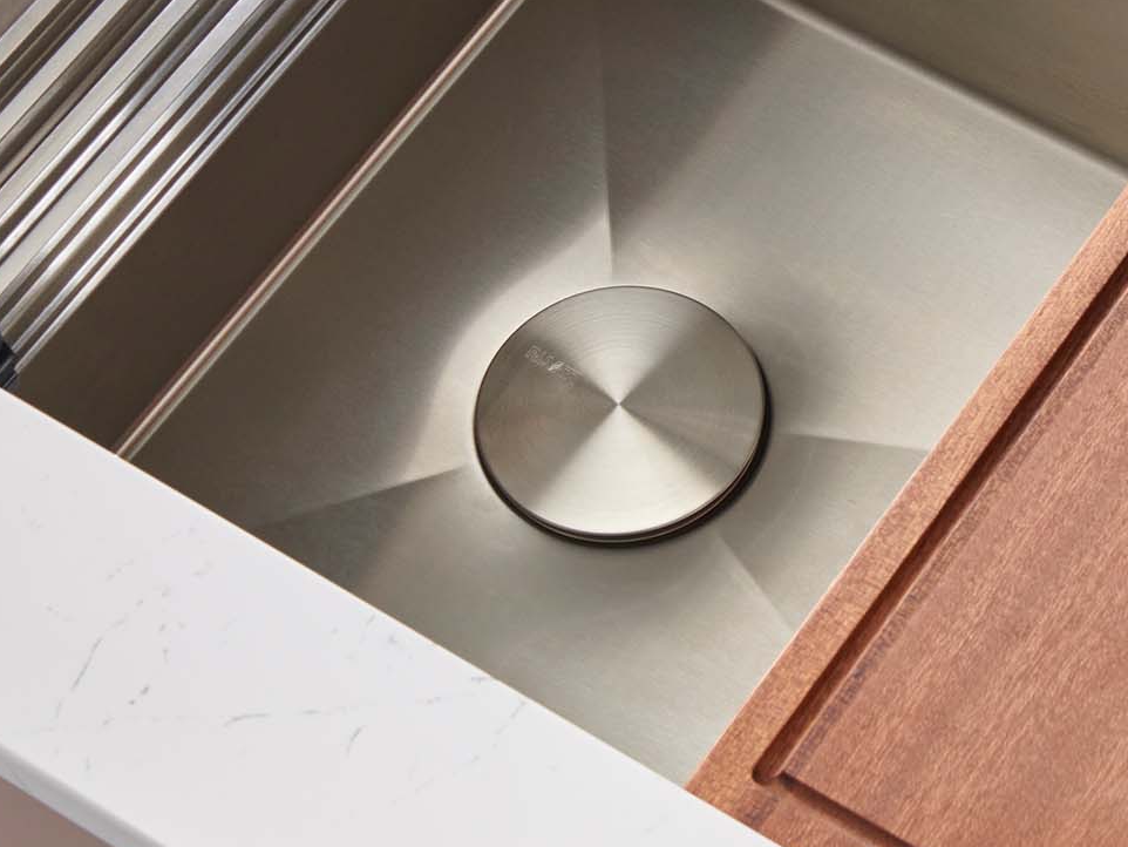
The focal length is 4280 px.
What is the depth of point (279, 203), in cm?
163.0
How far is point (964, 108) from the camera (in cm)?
169.9
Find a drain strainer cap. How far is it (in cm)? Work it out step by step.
Position in the image: (619, 413)
Endpoints: (476, 444), (767, 385)
Size in pixels = sqrt((767 - 476)^2 + (444 - 385)^2) = 297 px
Real size ≈ 11.3 cm
Depth = focal length * real size / size in pixels = 4280 * 11.3 / 297 = 162.8 cm
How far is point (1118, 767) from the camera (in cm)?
135.2
